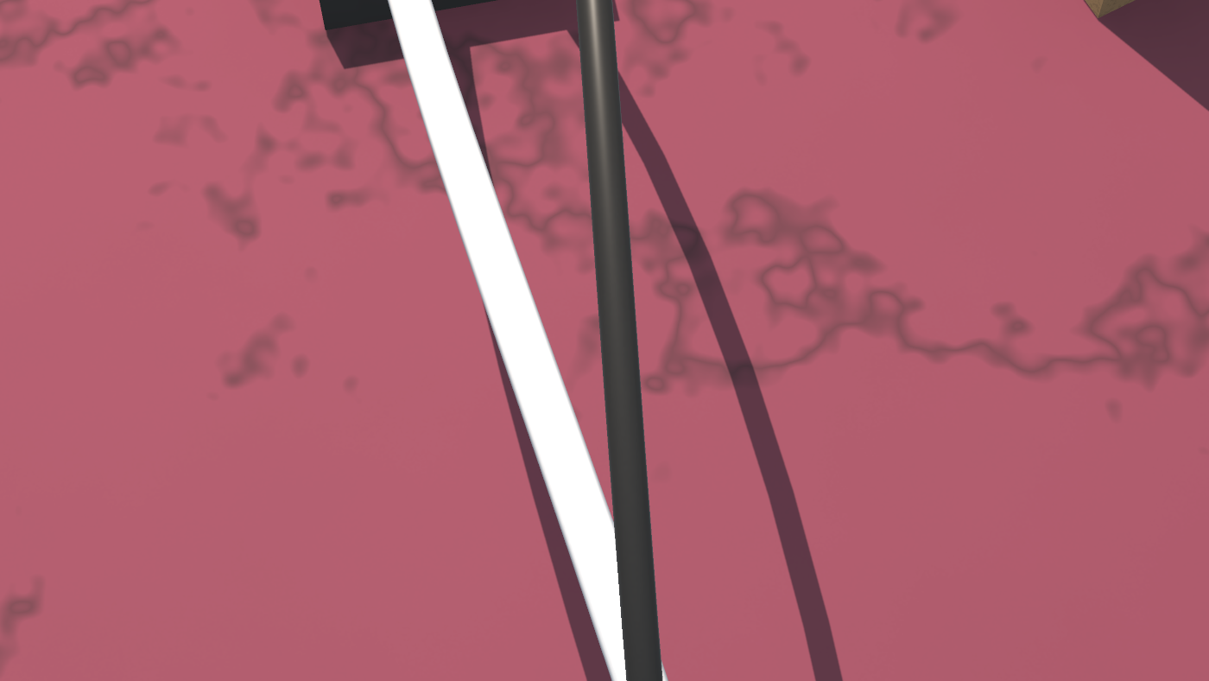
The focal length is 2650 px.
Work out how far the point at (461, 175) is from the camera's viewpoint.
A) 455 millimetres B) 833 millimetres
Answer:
A)
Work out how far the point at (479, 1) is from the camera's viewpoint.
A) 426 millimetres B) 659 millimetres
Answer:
B)
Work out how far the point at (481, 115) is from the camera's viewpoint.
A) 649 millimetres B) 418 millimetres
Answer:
A)
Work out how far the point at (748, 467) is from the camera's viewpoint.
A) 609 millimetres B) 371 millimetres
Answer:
A)
